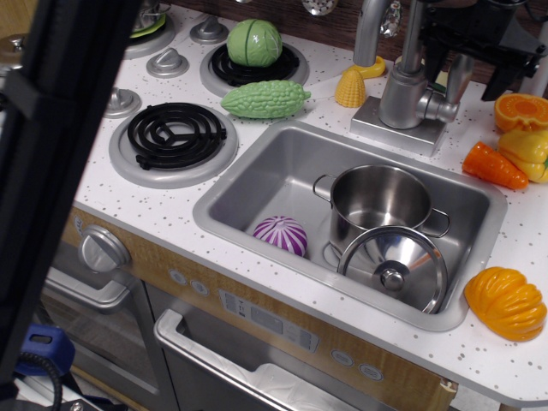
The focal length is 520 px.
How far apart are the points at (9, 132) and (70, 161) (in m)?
0.020
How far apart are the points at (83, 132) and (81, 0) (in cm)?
4.0
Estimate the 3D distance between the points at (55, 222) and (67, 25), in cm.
6.4
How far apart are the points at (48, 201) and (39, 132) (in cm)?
2.5
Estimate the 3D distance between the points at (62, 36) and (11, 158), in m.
0.042
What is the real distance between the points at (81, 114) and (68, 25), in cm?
2.7
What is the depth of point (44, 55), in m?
0.151
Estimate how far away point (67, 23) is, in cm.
14.6
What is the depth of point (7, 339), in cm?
18.4
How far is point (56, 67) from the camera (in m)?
0.148
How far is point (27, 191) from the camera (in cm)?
16.0
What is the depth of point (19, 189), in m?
0.158
